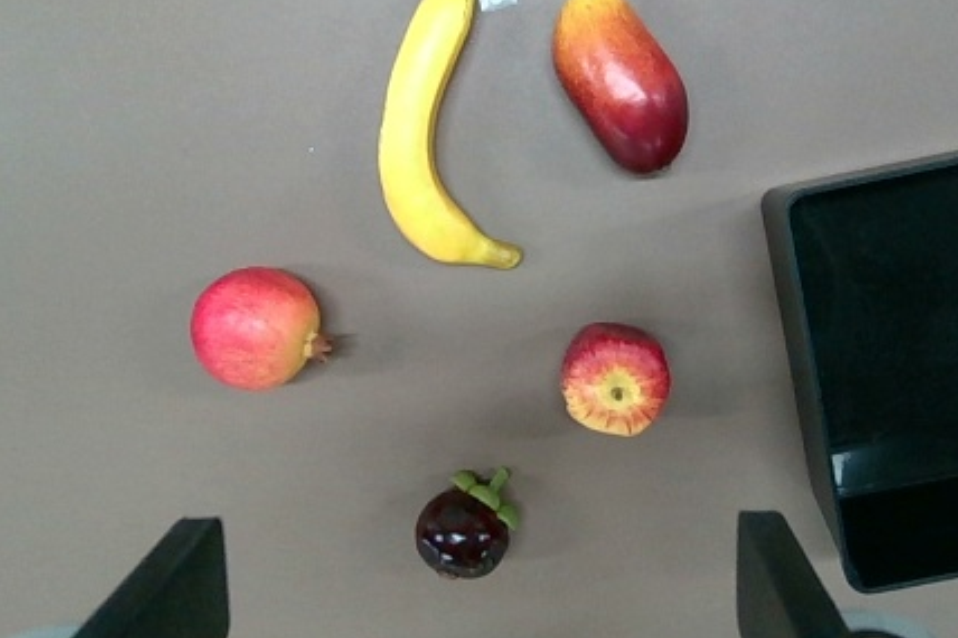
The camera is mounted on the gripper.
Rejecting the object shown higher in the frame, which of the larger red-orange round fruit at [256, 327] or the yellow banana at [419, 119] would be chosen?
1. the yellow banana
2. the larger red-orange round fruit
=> 2.
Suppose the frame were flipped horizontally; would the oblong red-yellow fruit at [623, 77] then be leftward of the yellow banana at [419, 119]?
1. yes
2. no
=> 1.
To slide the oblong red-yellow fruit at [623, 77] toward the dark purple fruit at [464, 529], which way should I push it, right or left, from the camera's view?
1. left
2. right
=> 1.
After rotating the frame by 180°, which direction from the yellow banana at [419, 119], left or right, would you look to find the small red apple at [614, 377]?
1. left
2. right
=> 1.
